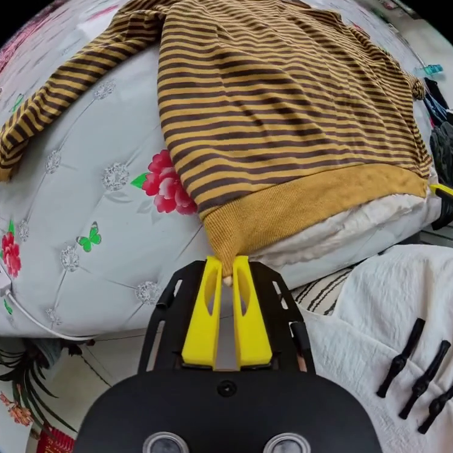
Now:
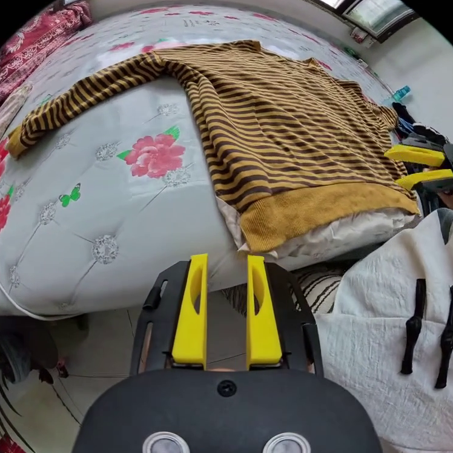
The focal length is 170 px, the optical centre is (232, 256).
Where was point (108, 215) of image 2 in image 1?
[144, 261]
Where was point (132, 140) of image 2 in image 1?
[145, 158]
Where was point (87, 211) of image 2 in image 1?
[117, 256]
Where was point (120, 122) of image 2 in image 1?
[122, 127]
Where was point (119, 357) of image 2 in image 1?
hidden
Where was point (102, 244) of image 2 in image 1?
[146, 289]
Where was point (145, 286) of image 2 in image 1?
hidden
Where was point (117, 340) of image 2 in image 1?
hidden
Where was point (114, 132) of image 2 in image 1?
[117, 145]
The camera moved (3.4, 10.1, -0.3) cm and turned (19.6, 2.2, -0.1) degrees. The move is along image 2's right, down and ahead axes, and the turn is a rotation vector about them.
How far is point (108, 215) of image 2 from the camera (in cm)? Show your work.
Same point in image 1: (144, 261)
Lens distortion: too large to triangulate
Depth ≈ 14.8 cm
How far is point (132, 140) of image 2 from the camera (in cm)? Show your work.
Same point in image 1: (145, 158)
Lens distortion: too large to triangulate
Depth ≈ 16.4 cm
